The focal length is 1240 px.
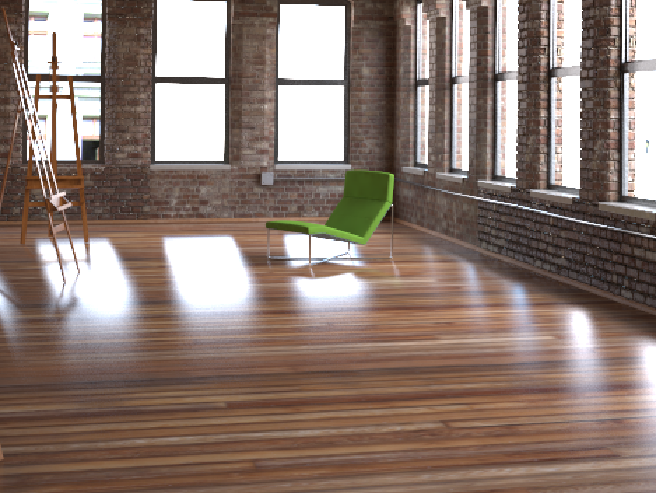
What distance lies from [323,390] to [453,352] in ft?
3.88

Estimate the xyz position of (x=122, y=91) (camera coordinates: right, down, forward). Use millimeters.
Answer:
(-2427, -1831, 14745)

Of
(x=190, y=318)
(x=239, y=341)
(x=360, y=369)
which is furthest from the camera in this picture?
(x=190, y=318)

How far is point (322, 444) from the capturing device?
16.9 ft

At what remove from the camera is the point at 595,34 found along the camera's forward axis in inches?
362

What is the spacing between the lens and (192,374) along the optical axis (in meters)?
6.49

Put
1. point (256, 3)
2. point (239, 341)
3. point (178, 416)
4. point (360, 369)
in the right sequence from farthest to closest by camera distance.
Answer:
point (256, 3), point (239, 341), point (360, 369), point (178, 416)

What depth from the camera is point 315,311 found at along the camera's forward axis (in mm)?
8473

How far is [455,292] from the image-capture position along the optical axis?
9375mm

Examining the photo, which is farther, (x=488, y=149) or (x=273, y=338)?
(x=488, y=149)

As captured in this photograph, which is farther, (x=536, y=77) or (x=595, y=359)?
(x=536, y=77)

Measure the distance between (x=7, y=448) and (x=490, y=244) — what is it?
7.24 meters

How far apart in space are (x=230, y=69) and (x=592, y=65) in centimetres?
672

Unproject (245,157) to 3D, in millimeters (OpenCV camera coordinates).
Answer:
(-998, -1081, 15117)

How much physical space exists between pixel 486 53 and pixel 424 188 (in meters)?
2.45

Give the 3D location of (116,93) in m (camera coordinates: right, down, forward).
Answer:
(-2.49, -1.81, 14.74)

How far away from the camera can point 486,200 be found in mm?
11771

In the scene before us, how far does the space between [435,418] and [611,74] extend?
441 centimetres

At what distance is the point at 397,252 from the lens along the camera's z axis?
470 inches

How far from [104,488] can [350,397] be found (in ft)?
5.40

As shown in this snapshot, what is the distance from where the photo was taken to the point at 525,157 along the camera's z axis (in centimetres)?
1076

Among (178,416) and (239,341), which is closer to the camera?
(178,416)

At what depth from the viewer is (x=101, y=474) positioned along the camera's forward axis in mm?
4777
